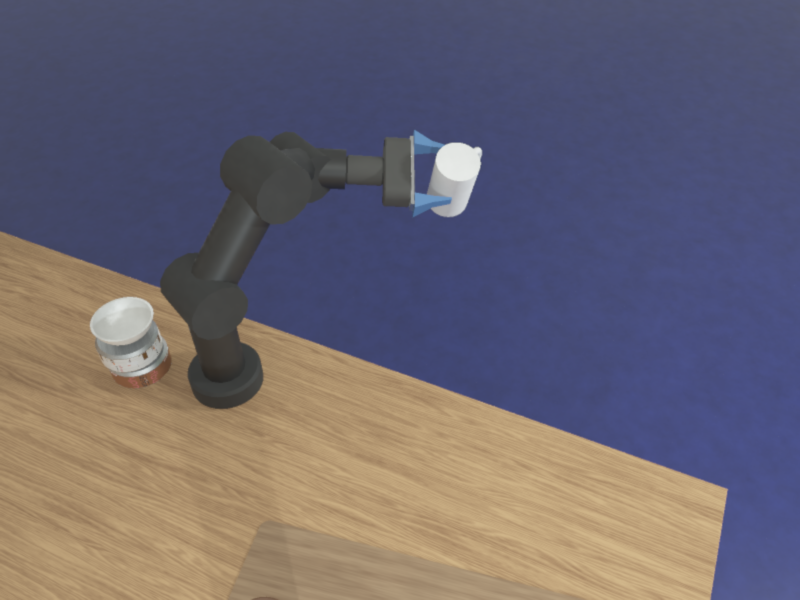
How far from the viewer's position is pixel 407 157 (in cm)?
107.5

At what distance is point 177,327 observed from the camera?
1.10 metres

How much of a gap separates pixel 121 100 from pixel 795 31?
3306 mm

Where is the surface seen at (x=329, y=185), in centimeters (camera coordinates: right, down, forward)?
(-10.5, -17.0, 107.1)

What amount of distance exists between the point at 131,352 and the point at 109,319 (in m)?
0.07

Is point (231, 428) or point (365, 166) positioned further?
point (365, 166)

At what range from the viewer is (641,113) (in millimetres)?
3104

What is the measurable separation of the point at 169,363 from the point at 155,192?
1.86m

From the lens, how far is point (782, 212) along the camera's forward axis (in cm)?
261.7

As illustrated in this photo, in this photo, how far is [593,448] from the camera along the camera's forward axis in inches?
37.25

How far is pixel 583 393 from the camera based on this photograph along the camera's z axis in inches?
80.54

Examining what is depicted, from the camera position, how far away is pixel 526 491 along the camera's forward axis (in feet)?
2.96

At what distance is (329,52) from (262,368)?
9.232 feet

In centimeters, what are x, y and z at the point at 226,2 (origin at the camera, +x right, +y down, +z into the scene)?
(-95.0, -162.8, 394.4)

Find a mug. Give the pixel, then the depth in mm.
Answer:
(454,176), 1036 mm

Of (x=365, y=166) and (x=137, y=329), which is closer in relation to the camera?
(x=137, y=329)

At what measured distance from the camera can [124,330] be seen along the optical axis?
3.279ft

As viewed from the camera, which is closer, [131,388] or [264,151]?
[264,151]
